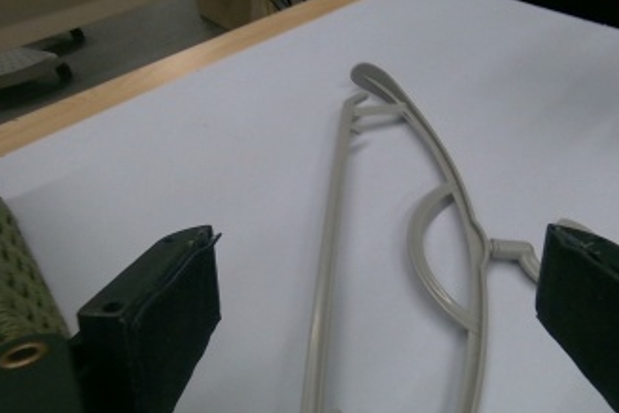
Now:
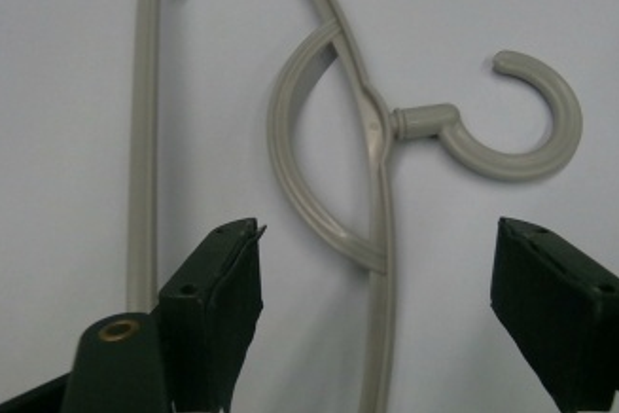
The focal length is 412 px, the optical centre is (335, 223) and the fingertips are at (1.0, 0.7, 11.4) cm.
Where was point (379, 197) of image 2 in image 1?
[478, 287]
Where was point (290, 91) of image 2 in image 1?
[423, 215]
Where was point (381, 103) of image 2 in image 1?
[482, 232]
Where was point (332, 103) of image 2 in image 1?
[448, 231]
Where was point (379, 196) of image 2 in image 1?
[478, 286]
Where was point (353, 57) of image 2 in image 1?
[465, 202]
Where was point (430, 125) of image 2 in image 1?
[514, 252]
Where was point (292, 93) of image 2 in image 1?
[425, 216]
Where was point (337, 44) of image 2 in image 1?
[455, 194]
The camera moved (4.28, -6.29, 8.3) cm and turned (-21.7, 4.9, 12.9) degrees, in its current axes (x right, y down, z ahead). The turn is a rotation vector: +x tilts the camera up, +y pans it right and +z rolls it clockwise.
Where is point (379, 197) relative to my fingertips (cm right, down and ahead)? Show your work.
In image 1: (478, 287)
Lens distortion: small
Without the rotation = (478, 287) rotated by (21.7, -4.9, -12.9) degrees = (436, 100)
Parallax in y = 100 - 197 = -97 px
Pixels from centre = 100 - 223 = -123 px
Depth = (focal length * move down - pixels from centre * move ahead) / parallax = (412 * (-6.29) - (-123) * 8.3) / (-97) = (-2591.48 - (-1020.9)) / (-97) = -1570.58 / (-97) = 16.2 cm
Right of the camera = (x - centre x) * depth / focal length = (379 - 335) * 16.2 / 412 = 1.7 cm
Down from the camera = (y - centre y) * depth / focal length = (197 - 223) * 16.2 / 412 = -1.0 cm
From the fingertips = (right, down, depth) - fingertips = (1.7, -1.0, 16.2) - (1.0, 0.7, 11.4) = (0.7, -1.7, 4.8) cm
If I closed now, would that point be between the fingertips? no
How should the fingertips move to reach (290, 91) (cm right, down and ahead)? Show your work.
In image 1: (423, 215)
Lens distortion: small
Without the rotation = (423, 215) rotated by (21.7, -4.9, -12.9) degrees = (370, 35)
Parallax in x = 370 - 290 = 80 px
Pixels from centre = 370 - 335 = 35 px
Depth = (focal length * move right - pixels from centre * move ahead) / parallax = (412 * 4.28 - 35 * 8.3) / 80 = (1763.36 - 290.5) / 80 = 1472.86 / 80 = 18.4 cm
Right of the camera = (x - centre x) * depth / focal length = (290 - 335) * 18.4 / 412 = -2.0 cm
Down from the camera = (y - centre y) * depth / focal length = (91 - 223) * 18.4 / 412 = -5.9 cm
From the fingertips = (right, down, depth) - fingertips = (-2.0, -5.9, 18.4) - (1.0, 0.7, 11.4) = (-3.0, -6.6, 7.0) cm
If I closed now, would that point be between the fingertips? no
